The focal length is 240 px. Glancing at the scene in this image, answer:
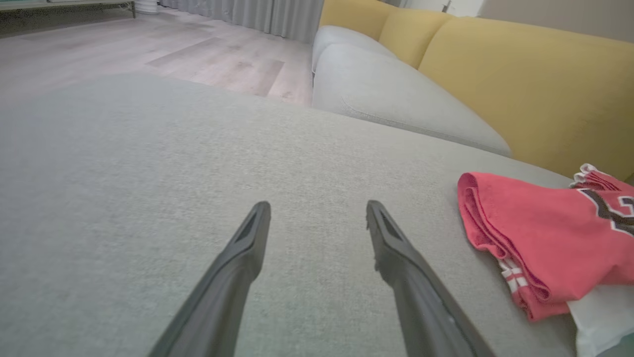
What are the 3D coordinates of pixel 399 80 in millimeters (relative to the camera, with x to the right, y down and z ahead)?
(296, -390, 856)

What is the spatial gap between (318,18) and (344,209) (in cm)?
366.4

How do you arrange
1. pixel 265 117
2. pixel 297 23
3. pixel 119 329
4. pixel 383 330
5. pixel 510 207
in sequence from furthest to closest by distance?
pixel 297 23 > pixel 265 117 > pixel 510 207 > pixel 383 330 > pixel 119 329

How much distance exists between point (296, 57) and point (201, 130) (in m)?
2.489

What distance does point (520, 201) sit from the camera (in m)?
0.234

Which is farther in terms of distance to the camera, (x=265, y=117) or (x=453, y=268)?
(x=265, y=117)

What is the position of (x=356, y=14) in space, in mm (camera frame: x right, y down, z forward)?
(389, -1727, 2349)

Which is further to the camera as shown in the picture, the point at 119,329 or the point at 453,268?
the point at 453,268

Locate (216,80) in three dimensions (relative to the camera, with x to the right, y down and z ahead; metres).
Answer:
(-0.596, -0.647, 1.424)

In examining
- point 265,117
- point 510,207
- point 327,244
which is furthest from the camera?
point 265,117

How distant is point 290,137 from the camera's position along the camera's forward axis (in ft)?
0.986

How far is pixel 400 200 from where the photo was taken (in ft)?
0.827

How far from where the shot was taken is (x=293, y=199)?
0.218 meters

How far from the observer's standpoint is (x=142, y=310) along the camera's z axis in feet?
0.435

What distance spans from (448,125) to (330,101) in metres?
0.337

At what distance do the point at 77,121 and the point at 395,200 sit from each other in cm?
34.0

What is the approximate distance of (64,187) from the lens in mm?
174

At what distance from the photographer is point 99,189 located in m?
0.180

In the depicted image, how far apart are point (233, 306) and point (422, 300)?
0.166ft

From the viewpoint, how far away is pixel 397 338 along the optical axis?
15.0 cm

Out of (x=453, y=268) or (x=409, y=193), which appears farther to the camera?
(x=409, y=193)

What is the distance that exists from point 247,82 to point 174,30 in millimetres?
1288

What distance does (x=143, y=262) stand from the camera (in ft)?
0.492
